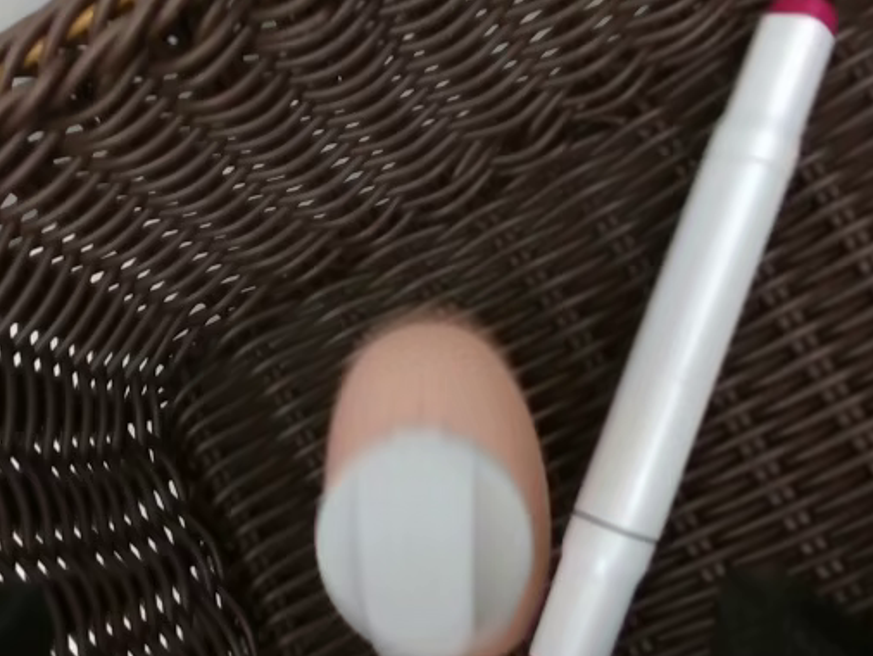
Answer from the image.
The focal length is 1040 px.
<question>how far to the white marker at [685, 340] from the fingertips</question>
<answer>My estimate: 119 millimetres.</answer>
